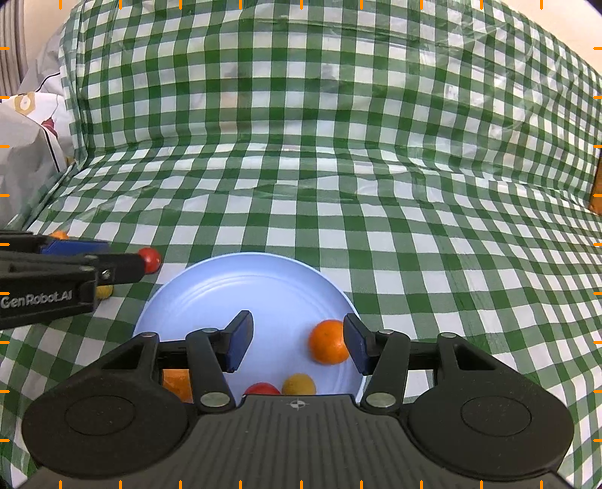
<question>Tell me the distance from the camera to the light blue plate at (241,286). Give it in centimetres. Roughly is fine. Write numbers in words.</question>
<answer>Twenty-eight centimetres.</answer>
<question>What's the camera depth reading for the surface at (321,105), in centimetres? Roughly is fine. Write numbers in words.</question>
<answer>Forty-seven centimetres.</answer>
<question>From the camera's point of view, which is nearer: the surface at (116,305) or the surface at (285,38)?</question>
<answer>The surface at (116,305).</answer>
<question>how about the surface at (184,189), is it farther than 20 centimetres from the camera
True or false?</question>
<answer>True.</answer>
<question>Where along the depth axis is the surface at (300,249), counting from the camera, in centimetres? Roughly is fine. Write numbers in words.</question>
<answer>Thirty-three centimetres.</answer>
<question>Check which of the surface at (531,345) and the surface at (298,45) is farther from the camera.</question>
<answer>The surface at (298,45).</answer>
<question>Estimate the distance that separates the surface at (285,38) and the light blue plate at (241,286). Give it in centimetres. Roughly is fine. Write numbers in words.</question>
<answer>Forty-four centimetres.</answer>
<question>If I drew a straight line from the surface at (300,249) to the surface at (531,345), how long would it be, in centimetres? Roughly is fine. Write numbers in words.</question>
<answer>Thirty-one centimetres.</answer>
